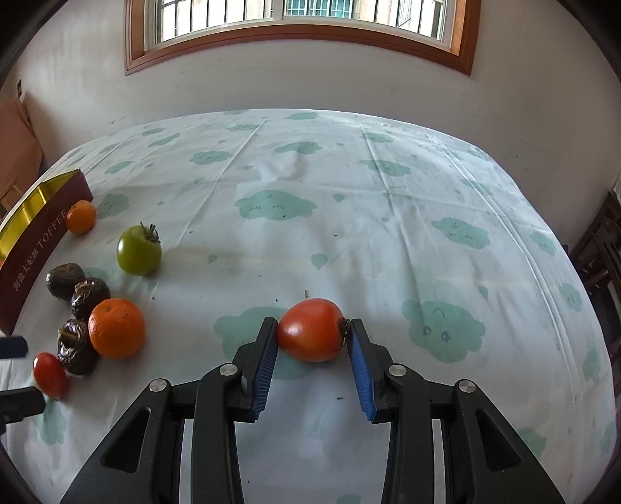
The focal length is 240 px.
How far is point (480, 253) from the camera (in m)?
0.187
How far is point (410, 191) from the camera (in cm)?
24.4
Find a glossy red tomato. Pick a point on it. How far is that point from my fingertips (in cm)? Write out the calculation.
Where the fingertips would meet: at (312, 328), depth ≈ 12.9 cm
Glossy red tomato: at (311, 330), depth ≈ 10.3 cm
Ahead = object depth - fingertip depth = 10.3 - 12.9 = -2.6 cm
Right of the fingertips ≈ -0.1 cm
Down from the fingertips ≈ -0.7 cm
Straight-line distance = sqrt(ahead^2 + right^2 + down^2) = sqrt((-2.6)^2 + (-0.1)^2 + (-0.7)^2) = 2.7 cm
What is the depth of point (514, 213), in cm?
25.2
